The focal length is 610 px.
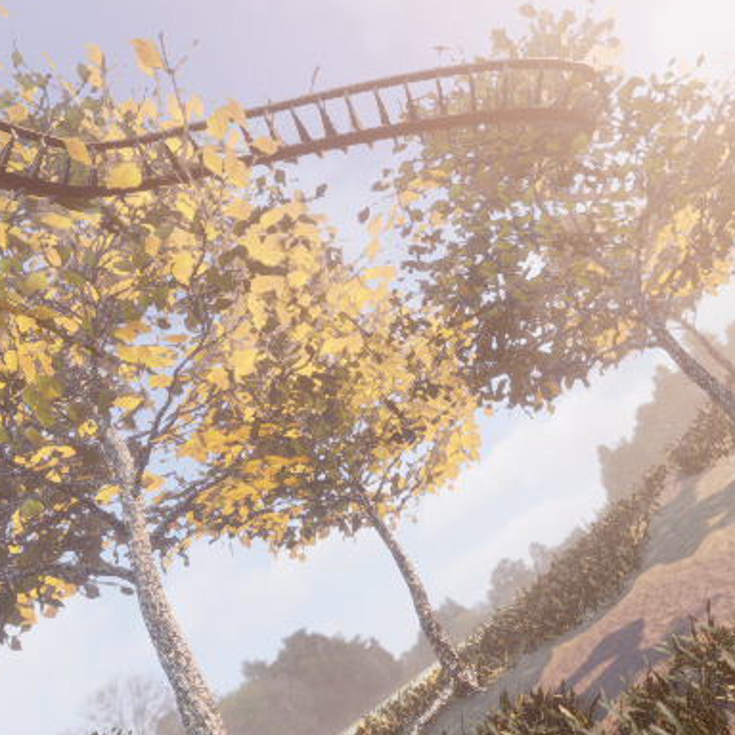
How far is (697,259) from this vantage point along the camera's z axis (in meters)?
21.5

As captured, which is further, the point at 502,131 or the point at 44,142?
the point at 502,131

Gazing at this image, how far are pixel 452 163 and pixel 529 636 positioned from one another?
18.4 metres

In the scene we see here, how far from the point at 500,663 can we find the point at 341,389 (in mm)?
12495

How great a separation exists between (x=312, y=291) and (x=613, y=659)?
20.3m

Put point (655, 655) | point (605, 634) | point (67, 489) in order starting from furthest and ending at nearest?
point (67, 489) → point (605, 634) → point (655, 655)

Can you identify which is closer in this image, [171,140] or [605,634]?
[605,634]

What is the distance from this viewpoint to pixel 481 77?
825 inches

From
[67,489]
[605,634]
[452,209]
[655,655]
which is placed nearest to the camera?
[655,655]

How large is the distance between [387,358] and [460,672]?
13.3 m

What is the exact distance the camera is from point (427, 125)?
58.9 ft

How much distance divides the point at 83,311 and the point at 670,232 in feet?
86.1

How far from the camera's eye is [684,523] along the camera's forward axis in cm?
2433

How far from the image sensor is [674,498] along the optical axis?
28197 millimetres

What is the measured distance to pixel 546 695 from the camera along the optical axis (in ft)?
57.4

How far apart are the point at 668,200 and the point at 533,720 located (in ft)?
55.0

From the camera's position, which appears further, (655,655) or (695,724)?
(655,655)

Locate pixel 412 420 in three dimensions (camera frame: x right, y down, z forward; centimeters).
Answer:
(207, 225, 2708)

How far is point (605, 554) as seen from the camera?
1097 inches

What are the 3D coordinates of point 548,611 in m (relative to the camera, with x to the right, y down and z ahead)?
(7.74, 10.26, 25.96)

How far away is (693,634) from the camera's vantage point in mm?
13907

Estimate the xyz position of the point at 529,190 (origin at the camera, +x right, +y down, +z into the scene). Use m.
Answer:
(6.22, -6.80, 22.73)

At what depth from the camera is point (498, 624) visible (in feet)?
94.3
